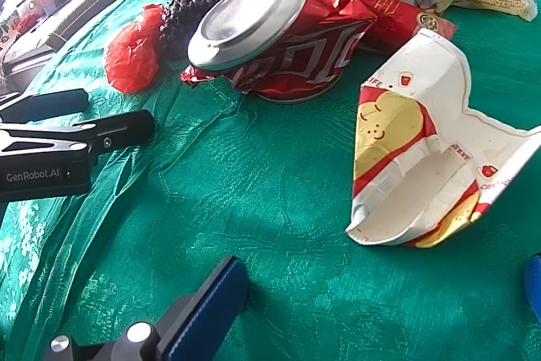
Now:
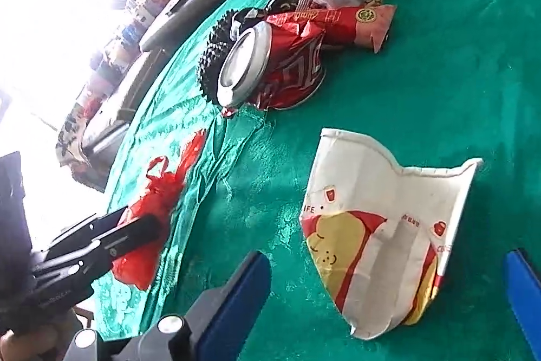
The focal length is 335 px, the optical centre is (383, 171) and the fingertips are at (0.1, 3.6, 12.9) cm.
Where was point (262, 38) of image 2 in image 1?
out of view
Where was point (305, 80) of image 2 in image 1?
[318, 73]
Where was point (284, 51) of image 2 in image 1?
[312, 21]
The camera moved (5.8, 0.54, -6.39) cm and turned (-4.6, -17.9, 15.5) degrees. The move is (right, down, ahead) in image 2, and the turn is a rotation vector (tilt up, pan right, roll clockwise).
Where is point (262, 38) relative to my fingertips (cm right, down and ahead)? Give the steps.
Same point in image 1: out of view, so can't triangulate
Depth ≈ 19.4 cm
Right of the camera ≈ -7.9 cm
Down from the camera ≈ -8.6 cm
Offset = (right, down, depth) - fingertips = (-7.9, -8.6, 19.4) - (0.1, 3.6, 12.9) = (-8.0, -12.2, 6.5) cm
Would closing now pinch that exact spot? no
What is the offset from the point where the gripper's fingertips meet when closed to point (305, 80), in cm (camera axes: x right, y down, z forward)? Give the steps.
Same point in image 1: (318, 73)
Lens distortion: small
Corrected for the turn = (318, 73) rotated by (4.6, 17.9, -15.5) degrees = (395, 53)
Parallax in x = 395 - 305 = 90 px
Pixels from centre = 395 - 383 = 12 px
Depth = (focal length * move right - pixels from centre * move ahead) / parallax = (335 * 5.8 - 12 * (-6.39)) / 90 = (1943 - (-76.68)) / 90 = 2019.68 / 90 = 22.4 cm
Right of the camera ≈ -5.5 cm
Down from the camera ≈ -6.4 cm
Offset = (right, down, depth) - fingertips = (-5.5, -6.4, 22.4) - (0.1, 3.6, 12.9) = (-5.6, -10.0, 9.5) cm
Would closing now pinch that exact spot? no
